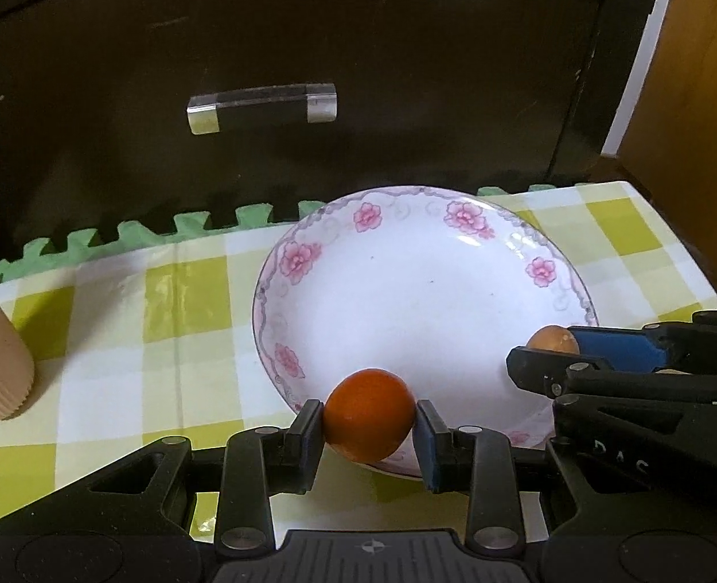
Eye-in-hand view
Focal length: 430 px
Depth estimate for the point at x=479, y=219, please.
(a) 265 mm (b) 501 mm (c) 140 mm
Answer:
(a)
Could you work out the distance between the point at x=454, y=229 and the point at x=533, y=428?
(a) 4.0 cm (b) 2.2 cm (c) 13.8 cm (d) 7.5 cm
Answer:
(c)
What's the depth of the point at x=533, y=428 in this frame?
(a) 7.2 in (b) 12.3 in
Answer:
(a)
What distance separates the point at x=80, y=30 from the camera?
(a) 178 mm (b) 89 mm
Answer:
(a)
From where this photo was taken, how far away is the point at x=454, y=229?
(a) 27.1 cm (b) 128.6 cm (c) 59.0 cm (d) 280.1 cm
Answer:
(a)
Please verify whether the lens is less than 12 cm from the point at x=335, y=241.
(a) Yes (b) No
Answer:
(b)
